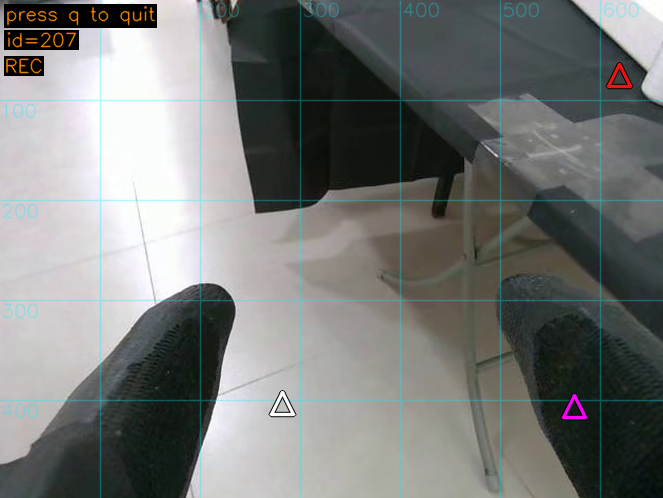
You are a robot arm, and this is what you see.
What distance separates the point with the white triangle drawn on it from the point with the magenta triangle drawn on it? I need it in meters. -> 0.898
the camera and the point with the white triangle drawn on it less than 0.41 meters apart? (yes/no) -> No.
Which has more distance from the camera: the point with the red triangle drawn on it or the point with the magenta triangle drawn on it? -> point with the red triangle drawn on it
